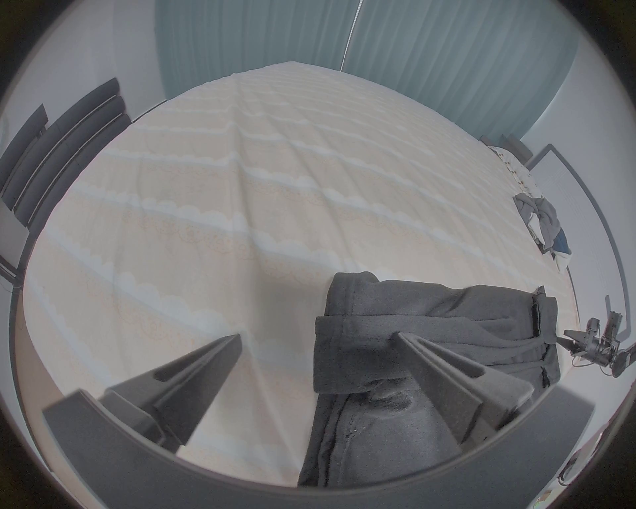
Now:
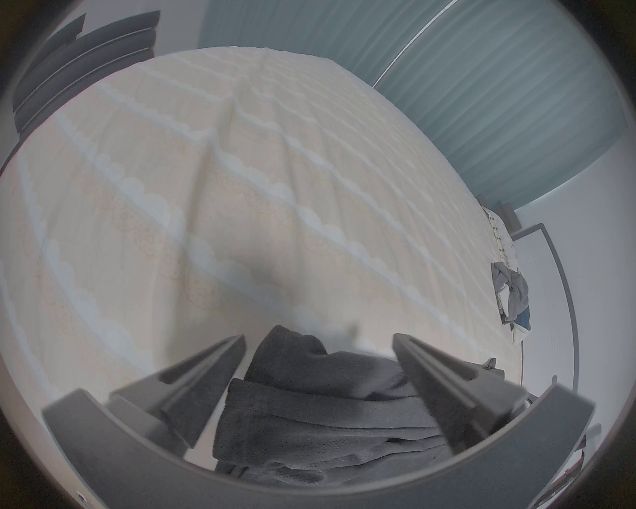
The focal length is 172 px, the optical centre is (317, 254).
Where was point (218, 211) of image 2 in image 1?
[265, 208]
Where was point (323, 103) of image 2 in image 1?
[306, 103]
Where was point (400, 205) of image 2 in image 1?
[405, 166]
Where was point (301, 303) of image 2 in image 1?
[349, 257]
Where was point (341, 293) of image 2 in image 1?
[378, 244]
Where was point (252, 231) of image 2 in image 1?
[295, 215]
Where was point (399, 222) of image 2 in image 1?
[408, 179]
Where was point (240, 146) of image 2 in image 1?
[259, 160]
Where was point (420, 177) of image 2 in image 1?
[415, 136]
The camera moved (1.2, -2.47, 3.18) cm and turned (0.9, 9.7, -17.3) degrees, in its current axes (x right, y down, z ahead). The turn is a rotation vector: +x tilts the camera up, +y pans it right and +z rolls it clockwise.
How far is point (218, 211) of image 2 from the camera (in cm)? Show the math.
In image 1: (265, 208)
Lens distortion: too large to triangulate
Depth by eye ≈ 10.8 cm
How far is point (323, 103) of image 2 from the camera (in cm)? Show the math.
In image 1: (306, 103)
Lens distortion: too large to triangulate
Depth by eye ≈ 26.0 cm
